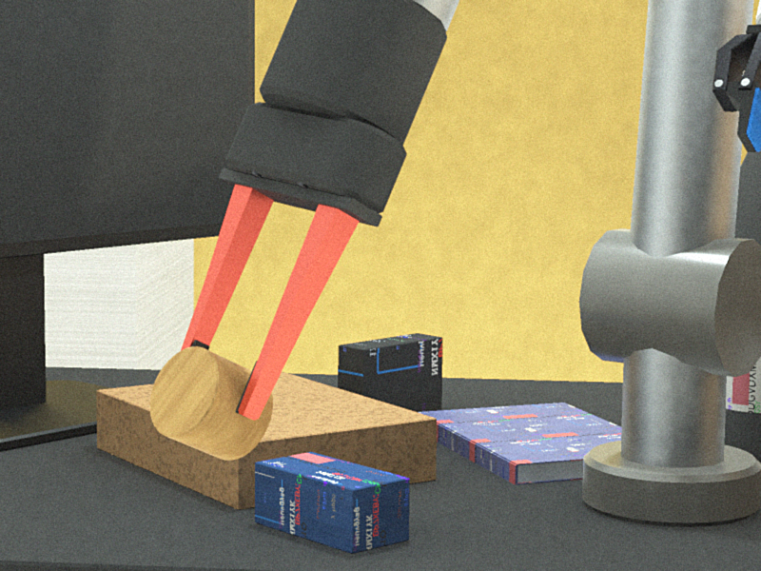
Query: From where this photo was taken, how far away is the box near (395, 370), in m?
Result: ~1.55 meters.
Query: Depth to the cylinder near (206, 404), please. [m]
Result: ~0.87 meters.
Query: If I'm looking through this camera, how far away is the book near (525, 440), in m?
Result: ~1.43 meters.
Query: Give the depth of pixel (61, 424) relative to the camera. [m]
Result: ~1.50 meters.
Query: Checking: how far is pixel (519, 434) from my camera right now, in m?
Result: ~1.45 meters.
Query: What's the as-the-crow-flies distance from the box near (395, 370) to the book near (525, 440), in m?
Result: ~0.16 meters.
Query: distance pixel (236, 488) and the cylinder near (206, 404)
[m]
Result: ~0.42 meters.
